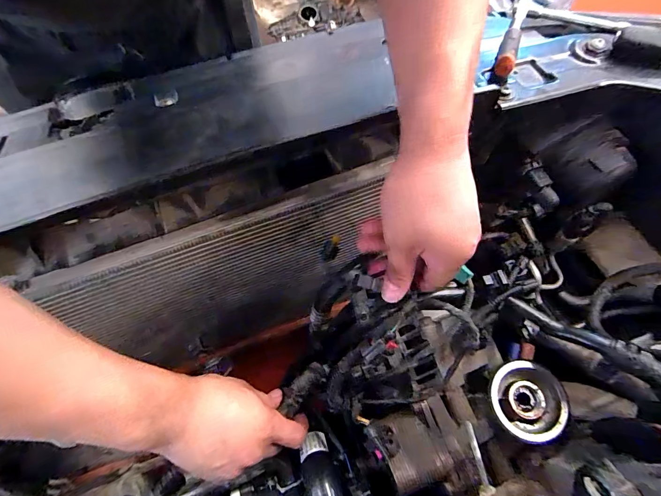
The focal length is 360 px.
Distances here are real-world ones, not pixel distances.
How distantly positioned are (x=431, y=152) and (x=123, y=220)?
311 millimetres

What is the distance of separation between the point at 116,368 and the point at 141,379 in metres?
0.022

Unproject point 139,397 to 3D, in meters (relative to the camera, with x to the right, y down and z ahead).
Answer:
(-0.152, 0.119, 0.283)

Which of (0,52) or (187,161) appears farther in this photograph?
(0,52)

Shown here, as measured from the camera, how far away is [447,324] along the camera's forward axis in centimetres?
37.1

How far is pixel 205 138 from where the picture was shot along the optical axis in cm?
34.4

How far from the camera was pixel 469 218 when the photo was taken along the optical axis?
286 millimetres

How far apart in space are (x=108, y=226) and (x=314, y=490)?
34.6cm

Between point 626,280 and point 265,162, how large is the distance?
0.472 m

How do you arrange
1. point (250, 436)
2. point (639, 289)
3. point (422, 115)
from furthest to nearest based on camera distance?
point (639, 289) → point (250, 436) → point (422, 115)

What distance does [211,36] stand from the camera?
51.8 cm

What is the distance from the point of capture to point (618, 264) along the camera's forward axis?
1.565 feet

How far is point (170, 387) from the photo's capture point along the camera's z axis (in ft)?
1.008

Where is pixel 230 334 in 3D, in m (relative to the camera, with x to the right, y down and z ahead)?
(-0.174, 0.151, 0.622)

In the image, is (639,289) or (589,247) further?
(589,247)

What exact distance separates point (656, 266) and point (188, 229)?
0.570m

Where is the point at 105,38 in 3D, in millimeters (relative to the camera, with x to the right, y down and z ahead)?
(-275, -256, 435)

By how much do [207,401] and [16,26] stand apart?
480 millimetres

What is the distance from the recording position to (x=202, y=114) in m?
0.368

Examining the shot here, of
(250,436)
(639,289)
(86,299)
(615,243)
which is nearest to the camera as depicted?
(250,436)

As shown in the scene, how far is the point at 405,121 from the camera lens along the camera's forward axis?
28.1 centimetres

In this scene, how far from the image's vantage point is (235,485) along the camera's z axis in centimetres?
38.1

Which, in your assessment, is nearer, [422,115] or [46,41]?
[422,115]
